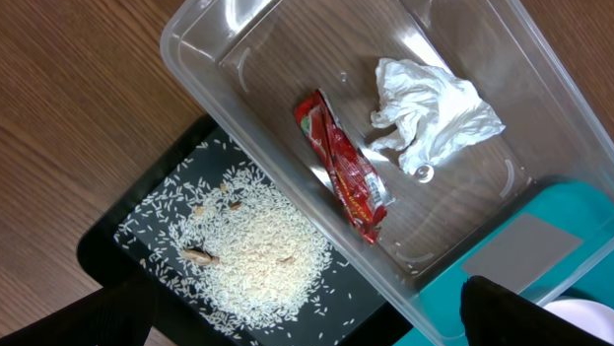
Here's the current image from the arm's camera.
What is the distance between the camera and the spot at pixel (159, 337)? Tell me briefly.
Roughly 0.335 m.
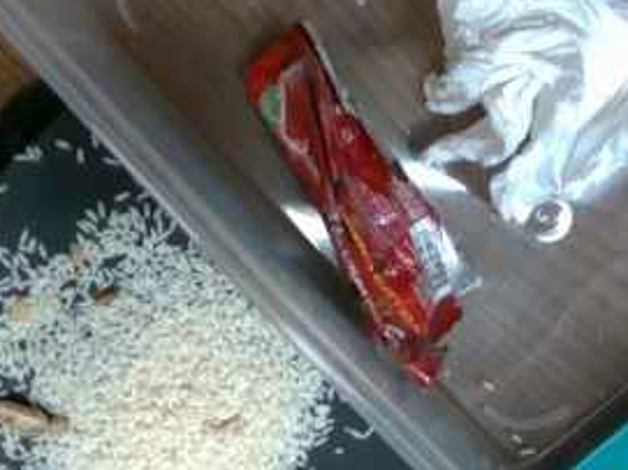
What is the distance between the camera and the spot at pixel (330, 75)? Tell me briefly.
Roughly 0.275 m.
